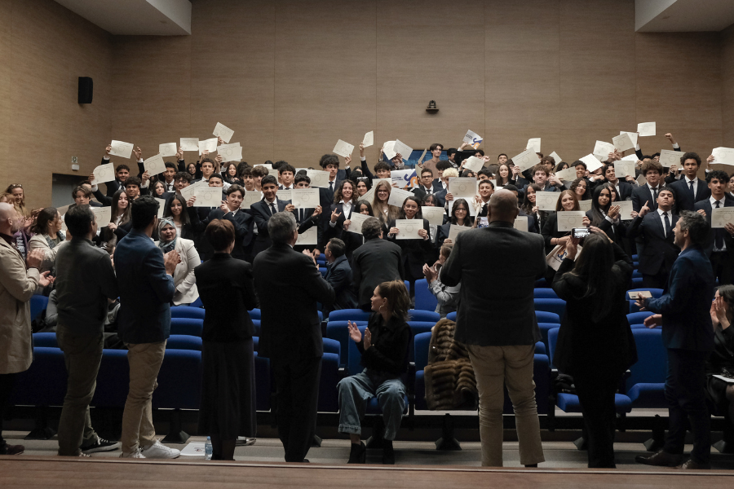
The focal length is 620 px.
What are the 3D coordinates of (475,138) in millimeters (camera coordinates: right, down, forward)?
(1709, -1671, 9750)

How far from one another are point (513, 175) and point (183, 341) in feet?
17.0

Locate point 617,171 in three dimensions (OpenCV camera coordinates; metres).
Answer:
(2.90, -0.85, 7.19)

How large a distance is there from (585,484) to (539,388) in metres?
2.13

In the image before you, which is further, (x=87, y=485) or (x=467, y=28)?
(x=467, y=28)

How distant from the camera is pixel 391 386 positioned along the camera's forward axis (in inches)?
139

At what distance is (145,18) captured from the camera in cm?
1062

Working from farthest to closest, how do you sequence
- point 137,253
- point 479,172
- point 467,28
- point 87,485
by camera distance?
point 467,28 > point 479,172 > point 137,253 > point 87,485

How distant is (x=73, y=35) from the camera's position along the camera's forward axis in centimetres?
1027

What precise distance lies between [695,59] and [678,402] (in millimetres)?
9668

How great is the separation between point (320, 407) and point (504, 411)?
114cm

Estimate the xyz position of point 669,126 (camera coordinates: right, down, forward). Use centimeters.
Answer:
(539, -210, 1107)

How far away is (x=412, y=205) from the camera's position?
616cm

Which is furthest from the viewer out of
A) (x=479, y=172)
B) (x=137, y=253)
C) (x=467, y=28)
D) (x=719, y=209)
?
(x=467, y=28)

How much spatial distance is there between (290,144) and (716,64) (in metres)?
7.70

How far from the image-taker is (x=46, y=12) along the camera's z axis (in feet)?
31.3

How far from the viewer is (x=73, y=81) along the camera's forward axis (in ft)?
33.9

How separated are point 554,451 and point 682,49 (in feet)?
32.2

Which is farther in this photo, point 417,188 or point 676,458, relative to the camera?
point 417,188

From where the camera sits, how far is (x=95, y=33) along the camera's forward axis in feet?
35.8

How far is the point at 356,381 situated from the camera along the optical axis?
3590 mm

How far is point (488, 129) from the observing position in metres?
11.3

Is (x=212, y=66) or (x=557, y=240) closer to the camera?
(x=557, y=240)
